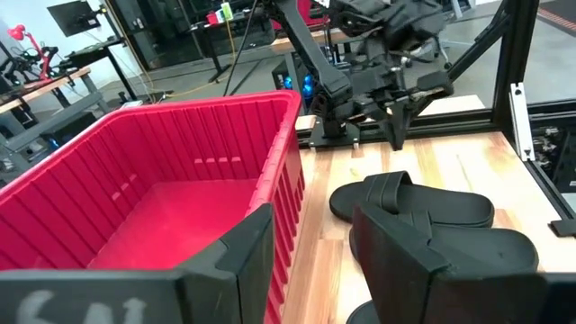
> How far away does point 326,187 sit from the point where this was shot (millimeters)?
631 mm
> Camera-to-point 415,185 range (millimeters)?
526 mm
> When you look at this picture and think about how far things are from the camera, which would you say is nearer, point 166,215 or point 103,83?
point 166,215
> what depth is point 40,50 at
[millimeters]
3244 mm
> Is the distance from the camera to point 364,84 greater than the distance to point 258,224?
yep
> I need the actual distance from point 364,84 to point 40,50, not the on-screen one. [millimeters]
4197 mm
